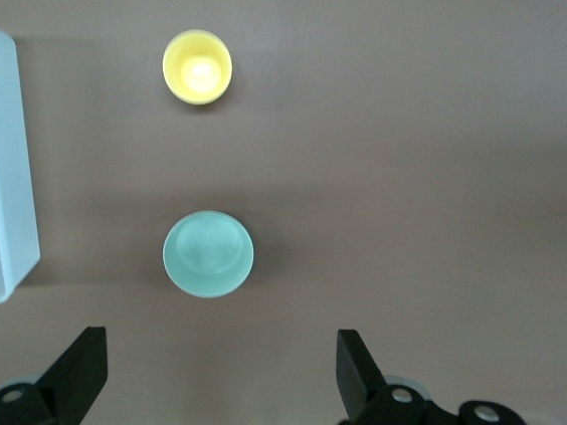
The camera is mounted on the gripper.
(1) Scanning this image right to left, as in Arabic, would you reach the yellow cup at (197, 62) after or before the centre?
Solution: After
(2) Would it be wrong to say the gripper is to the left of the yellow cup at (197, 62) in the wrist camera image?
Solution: Yes
